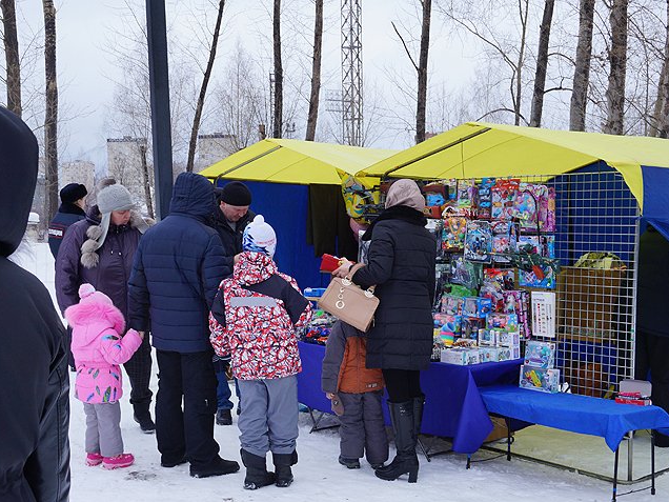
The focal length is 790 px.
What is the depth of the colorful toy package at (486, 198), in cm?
578.1
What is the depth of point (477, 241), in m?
5.668
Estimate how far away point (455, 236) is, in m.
5.809
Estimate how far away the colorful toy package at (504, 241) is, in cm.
558.6
